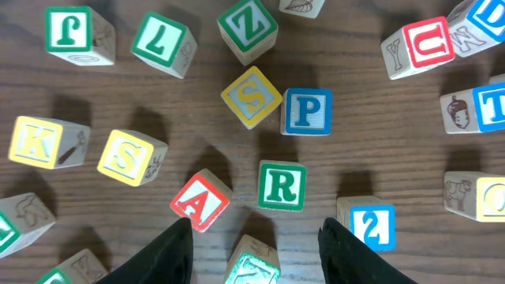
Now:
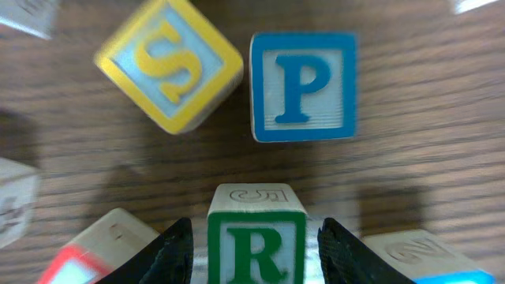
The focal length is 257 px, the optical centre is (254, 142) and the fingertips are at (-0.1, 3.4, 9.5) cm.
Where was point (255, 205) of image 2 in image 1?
[282, 163]
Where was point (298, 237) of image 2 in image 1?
[301, 179]
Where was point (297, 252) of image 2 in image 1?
[300, 186]
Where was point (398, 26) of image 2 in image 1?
[359, 85]
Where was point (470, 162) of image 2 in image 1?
[399, 159]
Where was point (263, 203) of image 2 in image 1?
[287, 162]
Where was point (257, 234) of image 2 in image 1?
[283, 176]
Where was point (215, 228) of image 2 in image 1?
[264, 170]
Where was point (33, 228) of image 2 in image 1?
[160, 175]
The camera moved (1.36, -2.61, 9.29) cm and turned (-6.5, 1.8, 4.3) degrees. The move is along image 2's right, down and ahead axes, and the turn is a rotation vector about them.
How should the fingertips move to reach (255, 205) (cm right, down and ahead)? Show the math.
Same point in image 1: (282, 163)
Lens distortion: small
Without the rotation = (282, 163) rotated by (6.5, -1.8, -4.3) degrees = (274, 132)
Shift in y = 132 − 205 = -73 px
Pixels from centre = 132 − 142 = -10 px
Depth = (focal length × move down − pixels from centre × move ahead) ÷ shift = (257 × (-2.61) − (-10) × 9.29) ÷ (-73) = (-670.77 − (-92.9)) ÷ (-73) = -577.87 ÷ (-73) = 7.9 cm
Right of the camera = (x − centre x) × depth ÷ focal length = (255 − 254) × 7.9 ÷ 257 = 0.0 cm
Down from the camera = (y − centre y) × depth ÷ focal length = (205 − 142) × 7.9 ÷ 257 = 1.9 cm
From the fingertips = (right, down, depth) − fingertips = (0.0, 1.9, 7.9) − (-0.1, 3.4, 9.5) = (0.1, -1.5, -1.6) cm
Would closing now pinch that exact spot? no
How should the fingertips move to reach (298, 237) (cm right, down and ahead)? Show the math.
Same point in image 1: (301, 179)
Lens distortion: small
Without the rotation = (301, 179) rotated by (6.5, -1.8, -4.3) degrees = (294, 146)
Shift in y = 146 − 237 = -91 px
Pixels from centre = 146 − 142 = 4 px
Depth = (focal length × move down − pixels from centre × move ahead) ÷ shift = (257 × (-2.61) − 4 × 9.29) ÷ (-91) = (-670.77 − 37.16) ÷ (-91) = -707.93 ÷ (-91) = 7.8 cm
Right of the camera = (x − centre x) × depth ÷ focal length = (298 − 254) × 7.8 ÷ 257 = 1.3 cm
Down from the camera = (y − centre y) × depth ÷ focal length = (237 − 142) × 7.8 ÷ 257 = 2.9 cm
From the fingertips = (right, down, depth) − fingertips = (1.3, 2.9, 7.8) − (-0.1, 3.4, 9.5) = (1.4, -0.5, -1.7) cm
Would closing now pinch that exact spot? maybe
